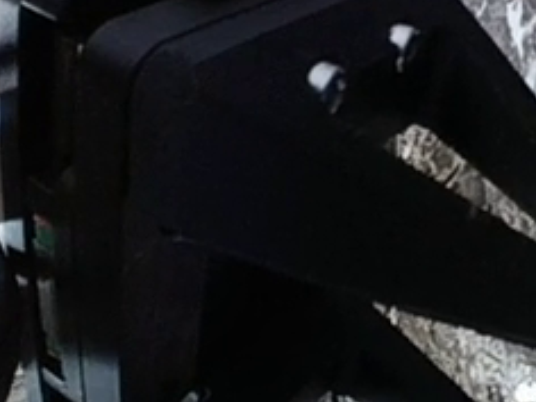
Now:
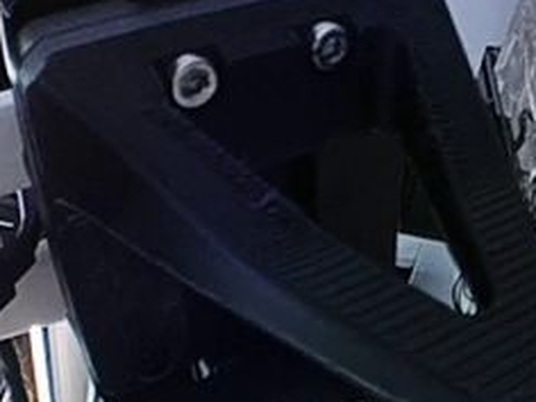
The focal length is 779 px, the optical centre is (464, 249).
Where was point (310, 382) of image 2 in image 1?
moved
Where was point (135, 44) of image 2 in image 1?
moved
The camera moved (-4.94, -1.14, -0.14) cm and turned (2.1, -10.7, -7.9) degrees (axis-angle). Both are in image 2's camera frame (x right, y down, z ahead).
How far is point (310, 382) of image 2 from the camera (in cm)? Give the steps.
Match in image 1: it moved, so can't triangulate
Depth by eye ≈ 14.5 cm
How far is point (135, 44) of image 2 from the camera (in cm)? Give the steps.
Match in image 1: it moved, so can't triangulate
Depth by eye ≈ 9.4 cm
